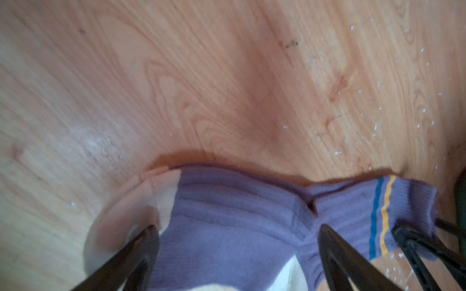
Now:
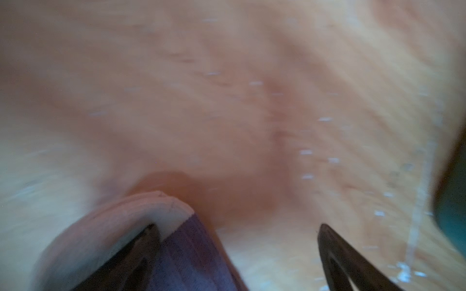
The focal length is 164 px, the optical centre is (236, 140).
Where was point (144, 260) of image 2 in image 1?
on the gripper
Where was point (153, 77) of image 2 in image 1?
[382, 19]
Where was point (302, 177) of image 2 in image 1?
[415, 126]
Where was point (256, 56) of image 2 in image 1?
[427, 32]
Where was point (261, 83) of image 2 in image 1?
[422, 53]
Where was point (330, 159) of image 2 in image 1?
[430, 122]
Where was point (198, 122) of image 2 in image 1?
[389, 62]
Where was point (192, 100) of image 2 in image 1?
[392, 45]
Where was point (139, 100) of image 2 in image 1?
[372, 31]
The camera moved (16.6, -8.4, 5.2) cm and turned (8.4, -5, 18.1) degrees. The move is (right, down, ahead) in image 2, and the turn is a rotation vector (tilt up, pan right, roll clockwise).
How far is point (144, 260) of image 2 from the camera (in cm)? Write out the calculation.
Same point in image 1: it moves with the camera, so can't triangulate
Depth ≈ 8.2 cm
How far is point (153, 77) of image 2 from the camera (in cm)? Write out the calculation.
Same point in image 1: (382, 19)
Lens distortion: small, but non-square pixels can throw off triangulation
Depth ≈ 10.4 cm
